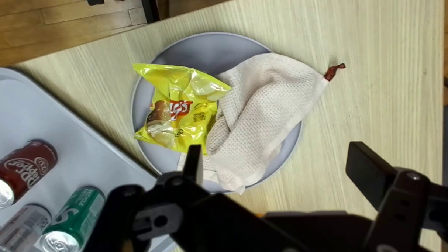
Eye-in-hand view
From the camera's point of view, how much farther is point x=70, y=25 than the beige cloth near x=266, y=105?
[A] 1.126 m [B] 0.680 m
B
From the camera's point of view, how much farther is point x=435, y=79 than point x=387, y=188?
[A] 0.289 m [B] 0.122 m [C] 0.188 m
A
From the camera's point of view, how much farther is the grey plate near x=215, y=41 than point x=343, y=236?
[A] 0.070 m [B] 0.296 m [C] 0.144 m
B
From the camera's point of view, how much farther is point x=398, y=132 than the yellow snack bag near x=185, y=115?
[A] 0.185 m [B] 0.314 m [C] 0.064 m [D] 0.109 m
C
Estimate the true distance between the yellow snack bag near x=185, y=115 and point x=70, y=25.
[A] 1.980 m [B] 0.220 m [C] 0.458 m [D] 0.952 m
D
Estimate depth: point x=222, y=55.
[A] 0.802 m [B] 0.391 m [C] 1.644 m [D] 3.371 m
B
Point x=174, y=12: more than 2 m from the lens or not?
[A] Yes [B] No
B
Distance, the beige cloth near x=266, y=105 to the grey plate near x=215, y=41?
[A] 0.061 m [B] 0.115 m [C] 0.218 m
B
